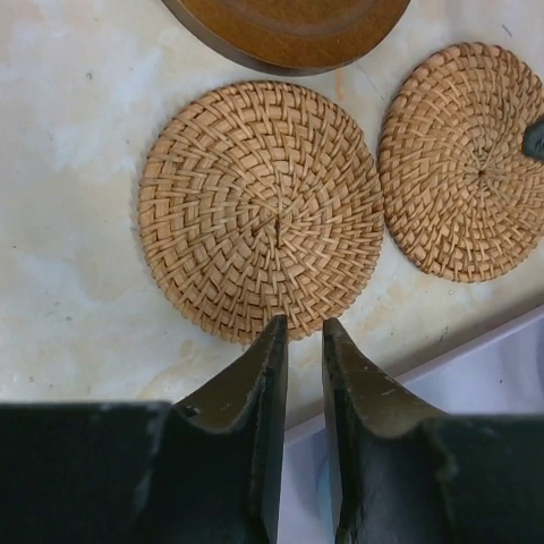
Q: Say whether the tan woven coaster at pixel 469,203 is less than 0.06 meters from the pincer tips. (yes/no)
A: No
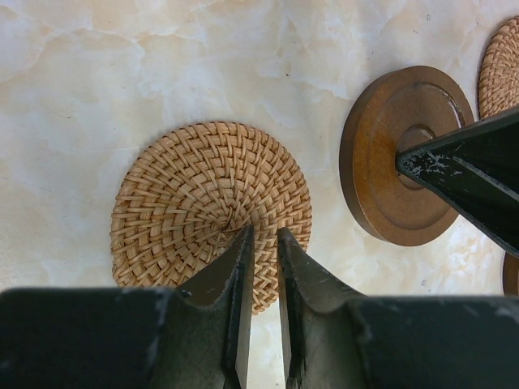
Q: Say whether the tan woven coaster at pixel 213,178 is less than 0.02 meters from the pincer tips. (yes/no)
A: No
